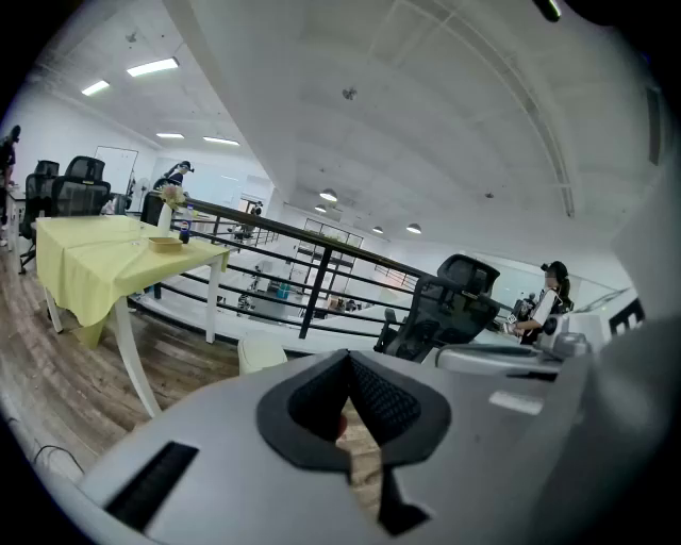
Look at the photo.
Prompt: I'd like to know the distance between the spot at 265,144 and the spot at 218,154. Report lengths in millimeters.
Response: 3602 millimeters

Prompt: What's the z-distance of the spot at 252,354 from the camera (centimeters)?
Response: 65.5 centimeters

